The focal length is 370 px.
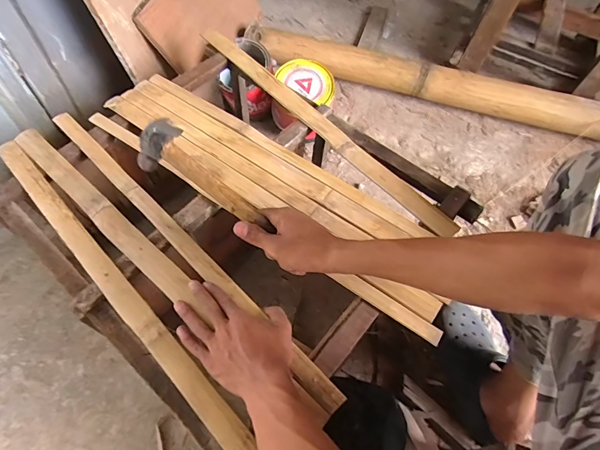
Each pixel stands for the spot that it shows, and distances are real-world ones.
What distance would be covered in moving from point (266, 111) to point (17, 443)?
0.883m

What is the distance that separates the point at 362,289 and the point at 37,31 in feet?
2.918

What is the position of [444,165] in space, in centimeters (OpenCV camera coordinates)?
(38.8, -15.9, 100.0)

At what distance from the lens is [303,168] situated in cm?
62.5

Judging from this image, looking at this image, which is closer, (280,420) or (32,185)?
(280,420)

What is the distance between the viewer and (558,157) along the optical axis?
99.9 centimetres

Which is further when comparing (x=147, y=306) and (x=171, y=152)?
(x=147, y=306)

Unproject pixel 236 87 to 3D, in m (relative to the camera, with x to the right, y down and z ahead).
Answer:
(-0.151, -0.325, 0.881)

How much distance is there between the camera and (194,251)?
0.546 metres

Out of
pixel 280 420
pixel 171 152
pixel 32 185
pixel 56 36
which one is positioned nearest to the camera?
pixel 280 420

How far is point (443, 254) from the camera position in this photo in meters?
0.390

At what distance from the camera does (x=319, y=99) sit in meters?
0.906

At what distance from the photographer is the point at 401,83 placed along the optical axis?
1.052 m

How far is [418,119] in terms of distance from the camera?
106.3 cm

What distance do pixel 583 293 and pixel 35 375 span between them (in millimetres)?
884

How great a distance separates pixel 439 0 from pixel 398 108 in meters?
0.667

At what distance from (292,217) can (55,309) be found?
0.639 meters

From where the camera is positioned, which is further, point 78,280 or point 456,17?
point 456,17

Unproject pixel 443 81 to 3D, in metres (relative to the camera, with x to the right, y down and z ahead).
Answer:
(0.390, -0.388, 1.009)

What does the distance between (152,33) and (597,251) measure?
92.9 cm

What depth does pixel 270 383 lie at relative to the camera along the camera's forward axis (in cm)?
38.2

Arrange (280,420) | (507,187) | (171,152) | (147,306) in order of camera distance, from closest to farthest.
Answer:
(280,420) < (171,152) < (147,306) < (507,187)

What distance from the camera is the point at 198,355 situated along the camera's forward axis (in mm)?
467
